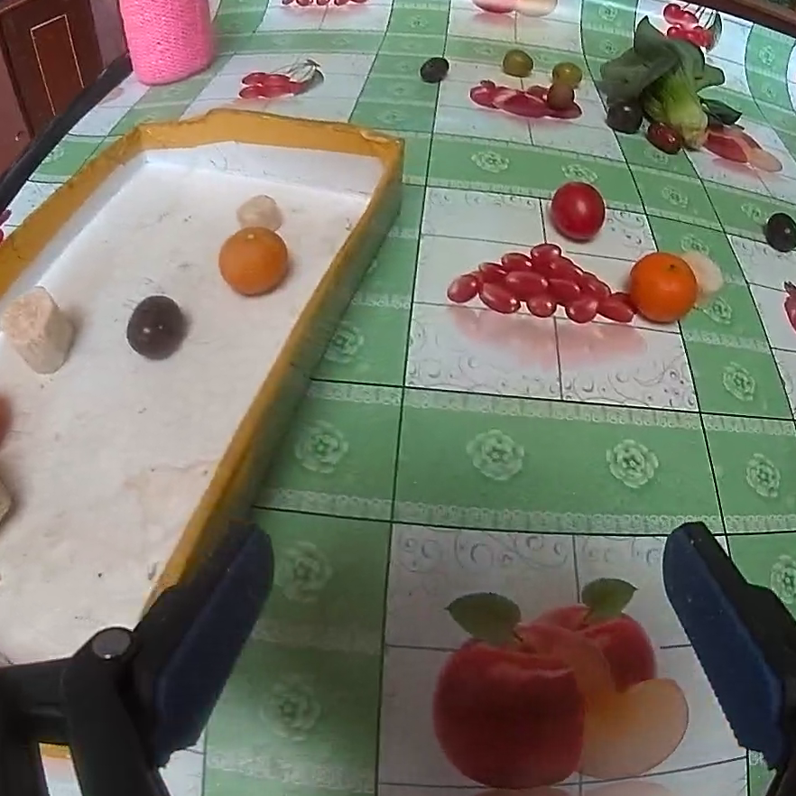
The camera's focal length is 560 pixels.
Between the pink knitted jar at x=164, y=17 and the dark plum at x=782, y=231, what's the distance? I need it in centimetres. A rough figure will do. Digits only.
49
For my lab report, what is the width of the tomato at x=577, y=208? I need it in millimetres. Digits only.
31
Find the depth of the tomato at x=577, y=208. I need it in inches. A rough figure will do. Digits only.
11
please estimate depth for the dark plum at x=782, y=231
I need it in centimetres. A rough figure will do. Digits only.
32
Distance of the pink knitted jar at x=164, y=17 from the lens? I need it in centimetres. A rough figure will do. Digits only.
32
